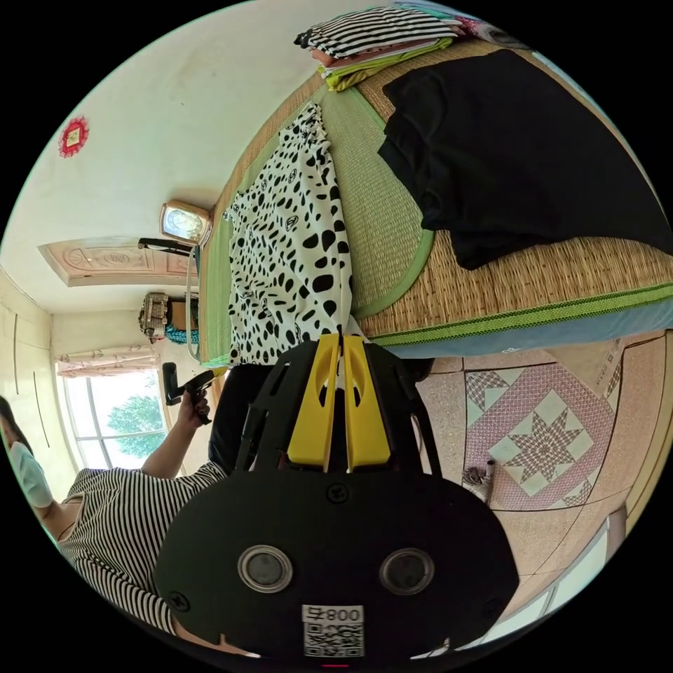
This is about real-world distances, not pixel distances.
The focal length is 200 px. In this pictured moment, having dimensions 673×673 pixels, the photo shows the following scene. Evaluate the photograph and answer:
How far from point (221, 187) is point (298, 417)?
4.006 ft

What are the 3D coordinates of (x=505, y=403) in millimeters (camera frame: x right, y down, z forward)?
(517, 185, 449)

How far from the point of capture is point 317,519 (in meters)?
0.038

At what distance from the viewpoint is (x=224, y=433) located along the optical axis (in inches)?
16.59

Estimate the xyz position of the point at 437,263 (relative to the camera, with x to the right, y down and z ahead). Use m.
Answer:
(0.091, -0.069, 0.153)

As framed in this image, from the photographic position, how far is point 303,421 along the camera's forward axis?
0.070 m

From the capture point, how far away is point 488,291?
0.407ft

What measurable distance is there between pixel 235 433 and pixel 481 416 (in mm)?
722

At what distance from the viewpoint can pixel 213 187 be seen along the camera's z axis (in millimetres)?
719

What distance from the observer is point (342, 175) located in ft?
0.736

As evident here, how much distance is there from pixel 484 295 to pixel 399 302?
0.079 m

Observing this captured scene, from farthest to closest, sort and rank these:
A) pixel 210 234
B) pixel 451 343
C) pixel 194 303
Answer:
pixel 194 303 > pixel 210 234 > pixel 451 343

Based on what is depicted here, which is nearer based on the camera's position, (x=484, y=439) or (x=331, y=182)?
(x=331, y=182)

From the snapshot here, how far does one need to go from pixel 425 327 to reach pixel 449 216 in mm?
95

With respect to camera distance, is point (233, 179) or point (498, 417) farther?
point (233, 179)

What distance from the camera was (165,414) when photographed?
2128 mm

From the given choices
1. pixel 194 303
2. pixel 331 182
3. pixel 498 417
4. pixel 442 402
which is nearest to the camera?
pixel 331 182

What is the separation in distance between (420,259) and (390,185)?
0.105 metres

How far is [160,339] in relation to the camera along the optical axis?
209.6 centimetres

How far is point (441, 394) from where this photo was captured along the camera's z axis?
0.603 meters

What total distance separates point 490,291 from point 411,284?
7.1cm

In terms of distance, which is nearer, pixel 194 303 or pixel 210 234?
pixel 210 234

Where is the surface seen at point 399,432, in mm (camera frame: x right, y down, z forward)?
(24, 33, 65)
